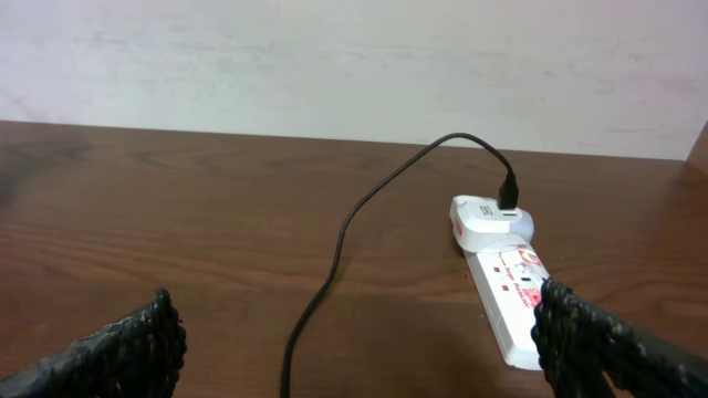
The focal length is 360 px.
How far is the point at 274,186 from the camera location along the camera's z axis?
1.560ft

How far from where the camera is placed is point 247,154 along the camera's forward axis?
1.817ft

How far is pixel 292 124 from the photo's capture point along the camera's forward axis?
0.601 meters

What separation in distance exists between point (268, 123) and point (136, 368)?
554 millimetres

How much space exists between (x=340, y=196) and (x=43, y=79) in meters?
0.532

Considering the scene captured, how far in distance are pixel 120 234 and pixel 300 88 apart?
330 millimetres

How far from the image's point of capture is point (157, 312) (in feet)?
0.286

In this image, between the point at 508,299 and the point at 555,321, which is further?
the point at 508,299

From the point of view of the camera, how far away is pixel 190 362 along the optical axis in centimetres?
25.9

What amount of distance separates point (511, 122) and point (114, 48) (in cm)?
63.9

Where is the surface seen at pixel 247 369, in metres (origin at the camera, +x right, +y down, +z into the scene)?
(-0.074, 0.123, 0.255)

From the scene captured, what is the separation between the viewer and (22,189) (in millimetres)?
445

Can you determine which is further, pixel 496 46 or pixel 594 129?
pixel 594 129

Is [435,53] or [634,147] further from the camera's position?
[634,147]

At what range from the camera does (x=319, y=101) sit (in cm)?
57.9

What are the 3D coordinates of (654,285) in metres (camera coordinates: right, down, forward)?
(0.294, 0.086, 0.344)

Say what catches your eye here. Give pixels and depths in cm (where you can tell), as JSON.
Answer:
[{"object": "charger cable", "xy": [343, 238]}, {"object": "socket", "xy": [509, 304], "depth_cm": 28.5}]

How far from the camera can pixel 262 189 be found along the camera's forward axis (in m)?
0.469
